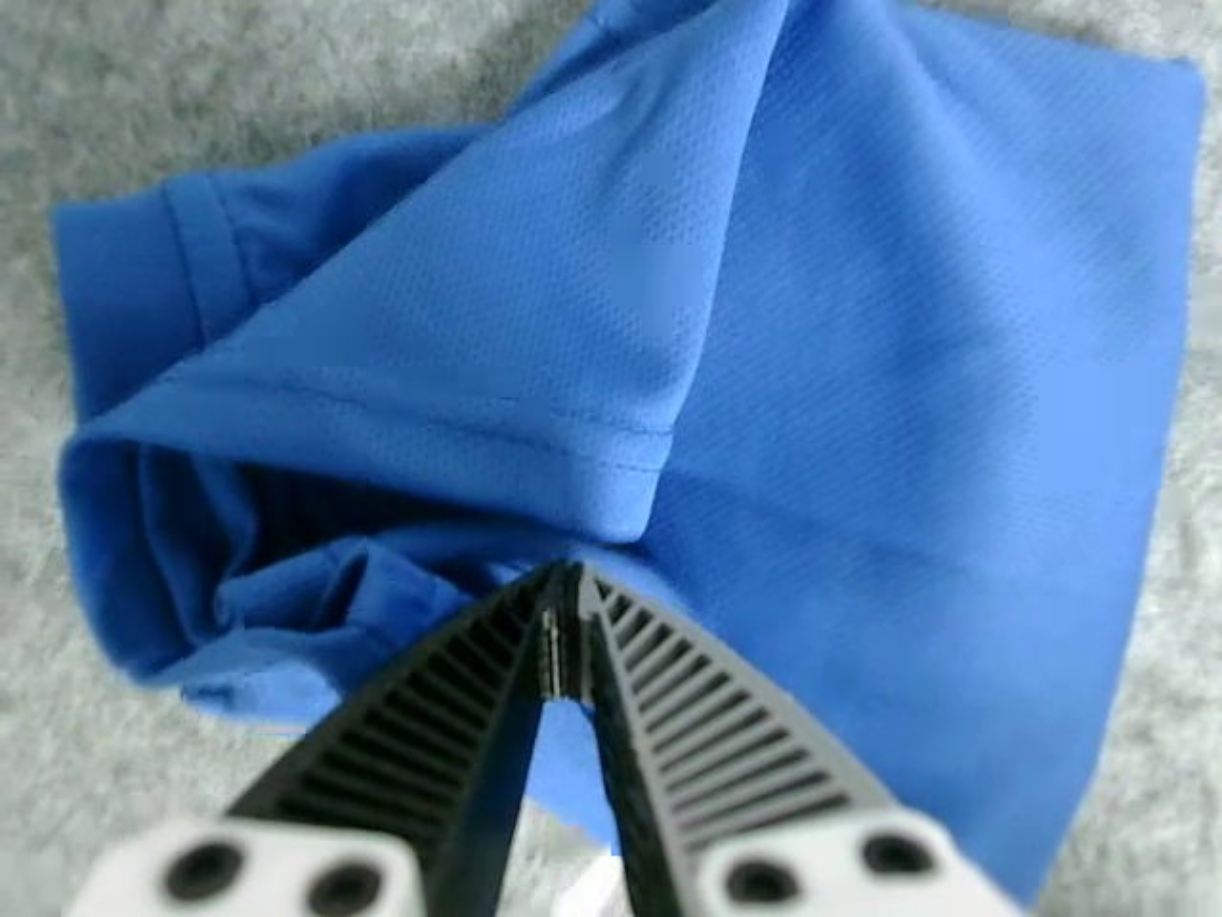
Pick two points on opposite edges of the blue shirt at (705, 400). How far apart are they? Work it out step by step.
True size ≈ 19.4 cm
Edges: (59, 267), (1155, 493)
Apparent size = sqrt((1155 - 59)^2 + (493 - 267)^2) = 1119 px
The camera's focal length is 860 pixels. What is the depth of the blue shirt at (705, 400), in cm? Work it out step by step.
Distance from the camera = focal length * true size / apparent size = 860 * 19.4 / 1119 = 14.9 cm
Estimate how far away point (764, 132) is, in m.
0.14
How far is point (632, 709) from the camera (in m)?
0.09
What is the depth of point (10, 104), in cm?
14.6
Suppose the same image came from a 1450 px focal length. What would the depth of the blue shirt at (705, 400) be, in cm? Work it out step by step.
Distance from the camera = focal length * true size / apparent size = 1450 * 19.4 / 1119 = 25.1 cm
